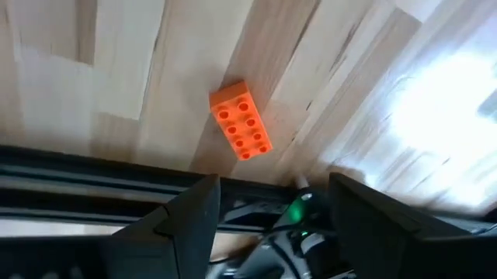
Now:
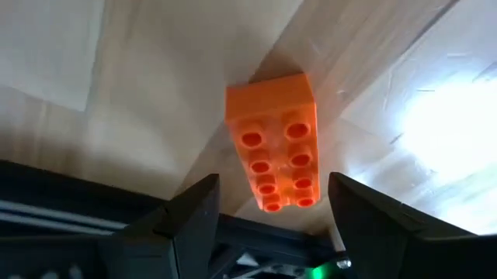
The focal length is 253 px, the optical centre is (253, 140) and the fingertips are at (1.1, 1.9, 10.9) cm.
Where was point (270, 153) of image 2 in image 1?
[234, 121]
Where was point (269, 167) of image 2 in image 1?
[237, 129]
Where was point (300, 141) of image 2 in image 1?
[247, 112]
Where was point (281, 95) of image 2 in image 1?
[234, 92]
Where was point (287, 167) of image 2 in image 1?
[246, 127]
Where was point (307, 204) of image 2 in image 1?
[265, 151]
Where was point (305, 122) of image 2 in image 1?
[248, 102]
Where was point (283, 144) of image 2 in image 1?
[239, 115]
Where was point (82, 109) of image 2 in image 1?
[137, 118]
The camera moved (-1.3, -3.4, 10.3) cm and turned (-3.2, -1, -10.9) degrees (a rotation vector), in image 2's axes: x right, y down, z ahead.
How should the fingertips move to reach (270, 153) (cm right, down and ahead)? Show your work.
In image 1: (234, 121)
Lens distortion: small
Corrected for the turn = (234, 121) rotated by (3.2, 1, 10.9) degrees = (244, 104)
Disparity in y = 104 - 153 = -49 px
Pixels from centre = 104 - 140 = -36 px
Depth = (focal length · move down - pixels from centre · move ahead) / disparity = (253 · (-3.4) - (-36) · 10.3) / (-49) = (-860.2 - (-370.8)) / (-49) = -489.4 / (-49) = 10.0 cm
Right of the camera = (x - centre x) · depth / focal length = (270 - 253) · 10.0 / 253 = 0.7 cm
Down from the camera = (y - centre y) · depth / focal length = (153 - 140) · 10.0 / 253 = 0.5 cm
Offset = (right, down, depth) - fingertips = (0.7, 0.5, 10.0) - (1.1, 1.9, 10.9) = (-0.4, -1.4, -0.9) cm
Between the fingers? maybe
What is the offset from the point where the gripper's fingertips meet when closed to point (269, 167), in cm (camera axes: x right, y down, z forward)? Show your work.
In image 1: (237, 129)
Lens distortion: small
Corrected for the turn = (237, 129) rotated by (3.2, 1, 10.9) degrees = (245, 112)
Disparity in y = 112 - 167 = -55 px
Pixels from centre = 112 - 140 = -28 px
Depth = (focal length · move down - pixels from centre · move ahead) / disparity = (253 · (-3.4) - (-28) · 10.3) / (-55) = (-860.2 - (-288.4)) / (-55) = -571.8 / (-55) = 10.4 cm
Right of the camera = (x - centre x) · depth / focal length = (269 - 253) · 10.4 / 253 = 0.7 cm
Down from the camera = (y - centre y) · depth / focal length = (167 - 140) · 10.4 / 253 = 1.1 cm
Offset = (right, down, depth) - fingertips = (0.7, 1.1, 10.4) - (1.1, 1.9, 10.9) = (-0.4, -0.8, -0.5) cm
Between the fingers? yes
